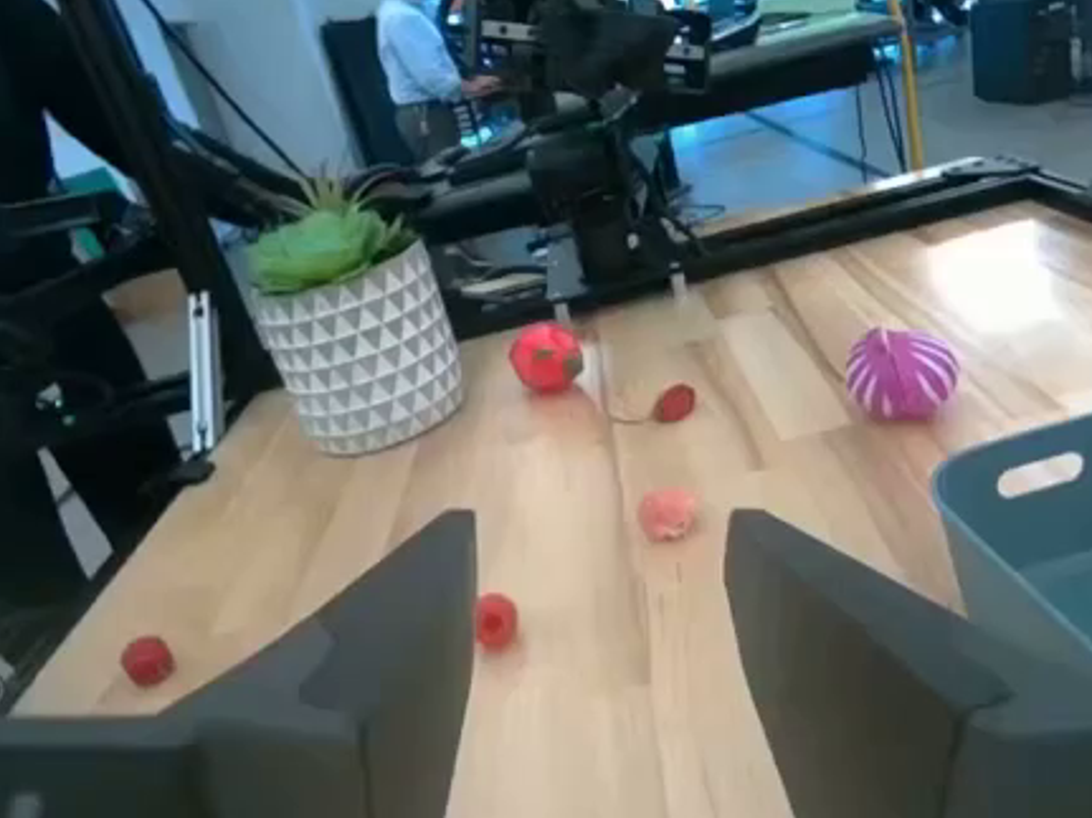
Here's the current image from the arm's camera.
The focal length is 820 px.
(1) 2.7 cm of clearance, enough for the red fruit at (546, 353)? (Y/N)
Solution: N
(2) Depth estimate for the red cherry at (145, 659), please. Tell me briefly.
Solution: Approximately 41.2 cm.
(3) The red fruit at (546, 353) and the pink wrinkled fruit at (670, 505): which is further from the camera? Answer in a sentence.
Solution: My answer is the red fruit.
